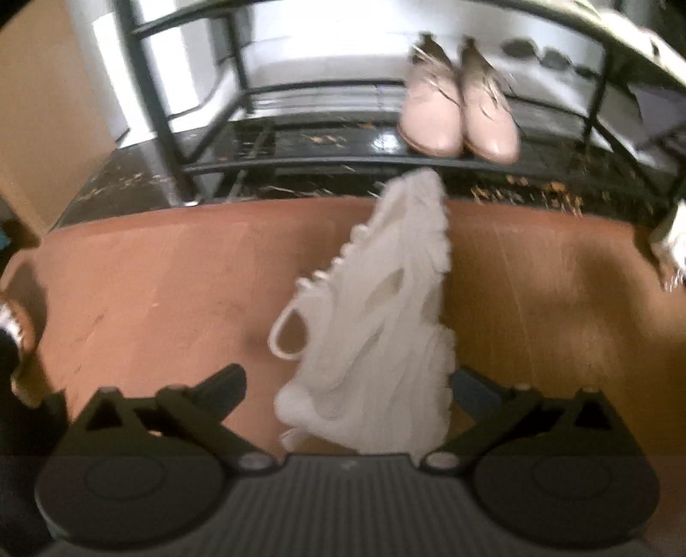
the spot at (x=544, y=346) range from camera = 253 millimetres
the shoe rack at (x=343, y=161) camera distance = 337 millimetres
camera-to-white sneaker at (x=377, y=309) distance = 185 millimetres
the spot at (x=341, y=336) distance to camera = 178 millimetres
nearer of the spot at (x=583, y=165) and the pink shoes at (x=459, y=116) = The pink shoes at (x=459, y=116)
